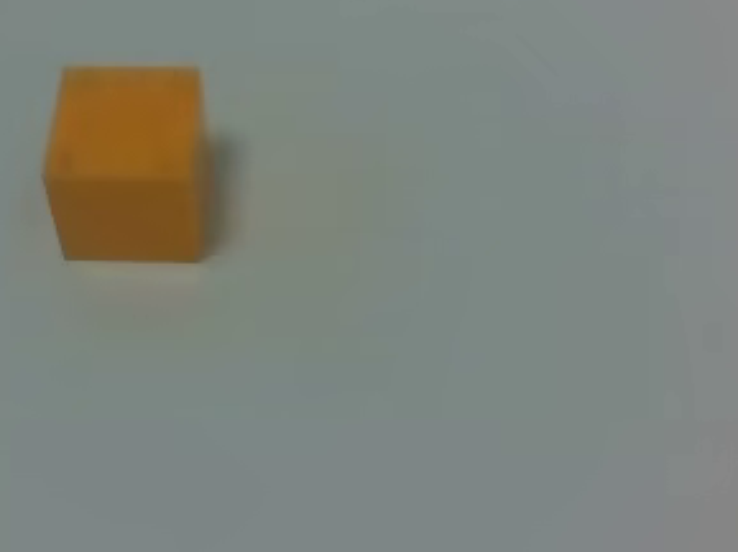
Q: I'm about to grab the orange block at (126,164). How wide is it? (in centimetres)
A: 4.3 cm
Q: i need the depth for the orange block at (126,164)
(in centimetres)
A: 41.0 cm
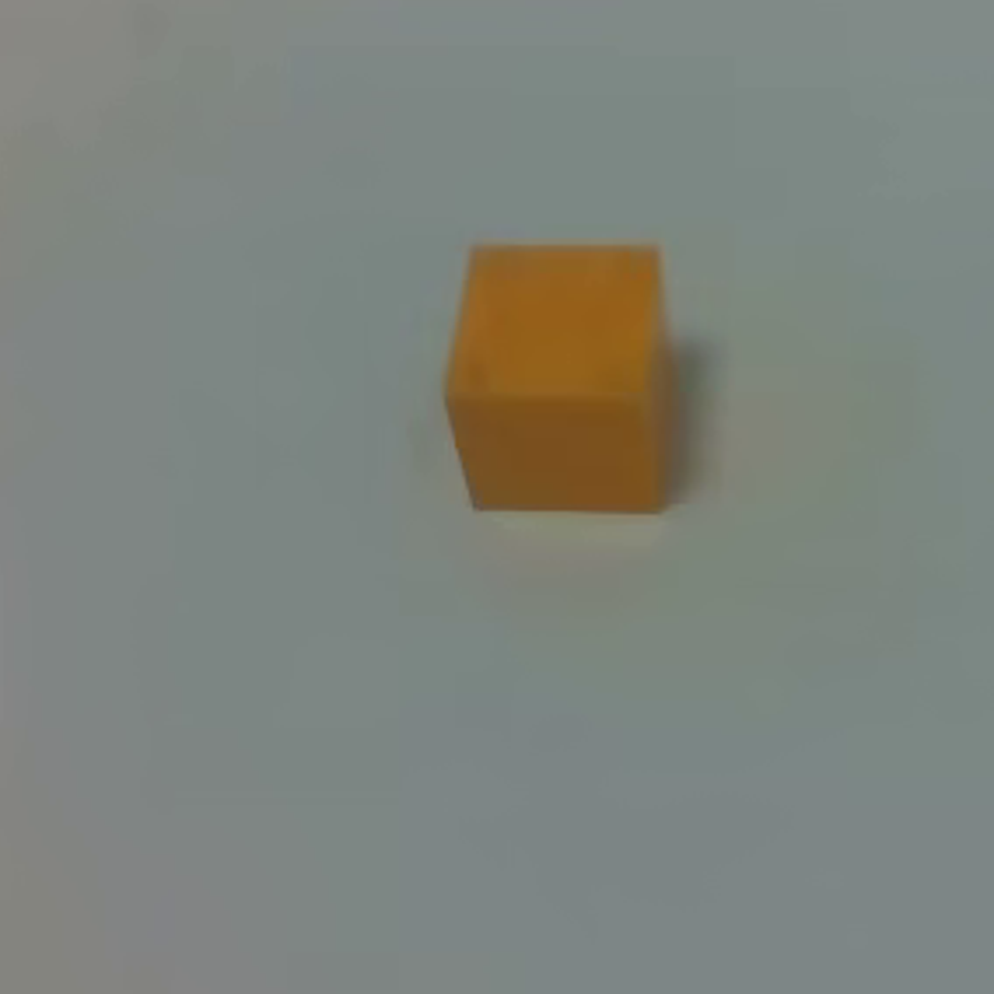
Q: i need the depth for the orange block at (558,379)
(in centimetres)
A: 41.0 cm
